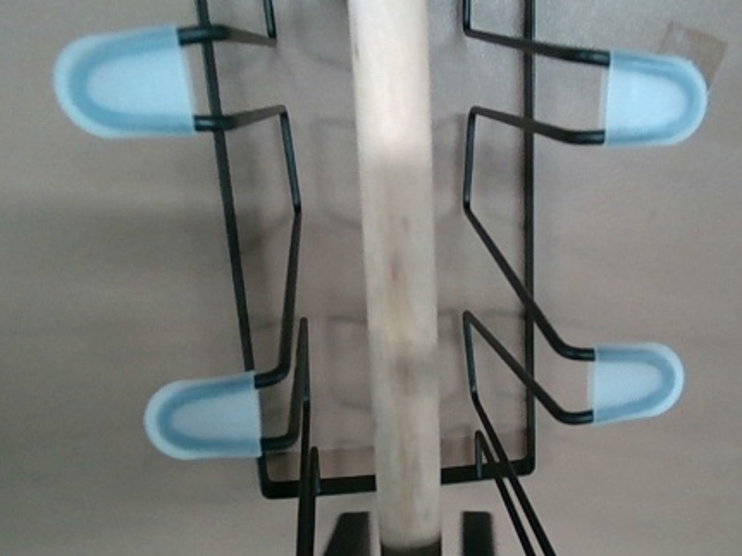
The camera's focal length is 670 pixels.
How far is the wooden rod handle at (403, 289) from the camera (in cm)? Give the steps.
Real size ≈ 1.3 cm
Endpoints: (366, 292), (436, 288)
Size in pixels = sqrt((436 - 366)^2 + (292 - 288)^2) = 70 px
Distance from the camera = focal length * real size / size in pixels = 670 * 1.3 / 70 = 12.4 cm
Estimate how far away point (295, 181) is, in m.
0.29
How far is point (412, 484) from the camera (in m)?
0.13
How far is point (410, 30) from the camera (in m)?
0.11
